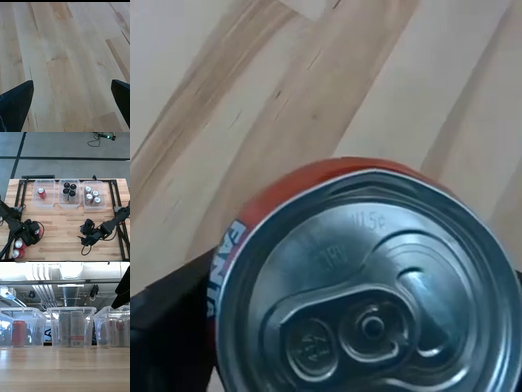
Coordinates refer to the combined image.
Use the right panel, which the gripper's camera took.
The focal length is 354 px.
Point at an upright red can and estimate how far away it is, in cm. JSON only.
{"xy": [363, 285], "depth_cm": 7.1}
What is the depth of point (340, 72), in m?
0.187
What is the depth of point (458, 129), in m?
0.189
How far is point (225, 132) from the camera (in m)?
0.182
